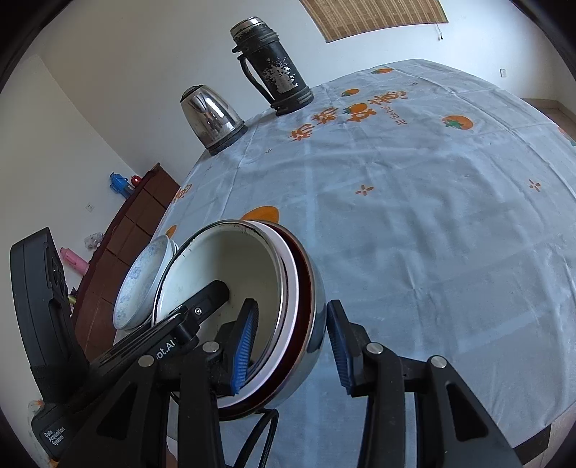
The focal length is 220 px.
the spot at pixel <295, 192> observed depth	300 mm.
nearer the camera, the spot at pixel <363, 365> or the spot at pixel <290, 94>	The spot at pixel <363, 365>.
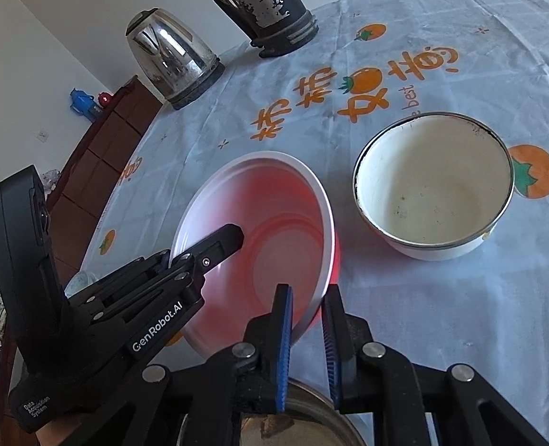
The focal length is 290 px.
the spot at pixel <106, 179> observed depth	1954 mm.
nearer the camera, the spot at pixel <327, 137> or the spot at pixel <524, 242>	The spot at pixel <524, 242>.
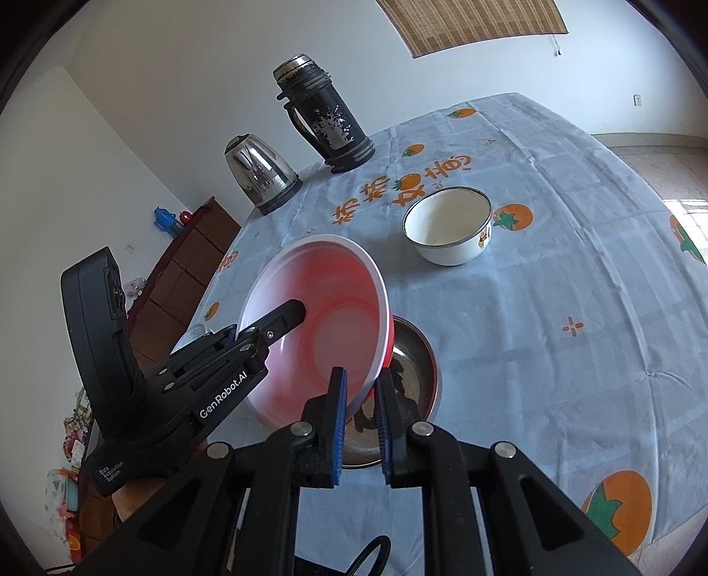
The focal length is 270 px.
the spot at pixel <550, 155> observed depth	312 mm.
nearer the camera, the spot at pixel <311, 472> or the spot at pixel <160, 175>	The spot at pixel <311, 472>.
